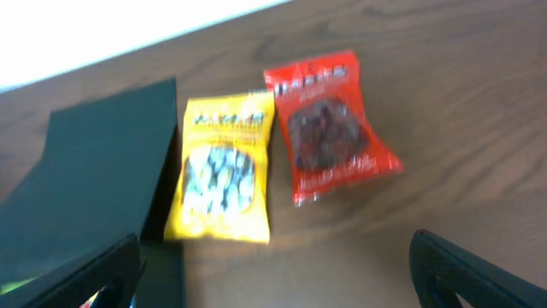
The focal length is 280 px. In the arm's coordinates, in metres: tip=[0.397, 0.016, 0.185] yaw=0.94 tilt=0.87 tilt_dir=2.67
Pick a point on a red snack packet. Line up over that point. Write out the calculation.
Red snack packet: pixel (340, 155)
Where the gripper would land: (308, 271)
Offset right in the picture ≈ 0.039 m
Offset up in the picture ≈ 0.106 m
Picture right, in the arm's axes = (cos(yaw), sin(yaw)) = (cos(0.94), sin(0.94)) = (0.590, 0.808)
Picture up, in the arm's axes = (-sin(yaw), cos(yaw)) = (-0.808, 0.590)
Move = offset right × picture right + offset up × picture up = 0.039 × (0.590, 0.808) + 0.106 × (-0.808, 0.590) = (-0.063, 0.094) m
Target = tip + move = (0.397, 0.016) + (-0.063, 0.094) = (0.334, 0.110) m
Length of the move = √((-0.063)² + 0.094²) = 0.113 m
Lined up before the move (within 0.02 m)? 0.113 ≥ 0.02, so no
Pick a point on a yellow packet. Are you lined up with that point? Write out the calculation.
Yellow packet: pixel (219, 201)
Where the gripper would land: (308, 271)
Offset right in the picture ≈ -0.088 m
Offset up in the picture ≈ 0.066 m
Picture right, in the arm's axes = (cos(yaw), sin(yaw)) = (cos(0.94), sin(0.94)) = (0.590, 0.808)
Picture up, in the arm's axes = (-sin(yaw), cos(yaw)) = (-0.808, 0.590)
Move = offset right × picture right + offset up × picture up = -0.088 × (0.590, 0.808) + 0.066 × (-0.808, 0.590) = (-0.105, -0.032) m
Target = tip + move = (0.397, 0.016) + (-0.105, -0.032) = (0.292, -0.016) m
Length of the move = √((-0.105)² + (-0.032)²) = 0.110 m
Lined up (within 0.02 m)? 0.110 ≥ 0.02, so no
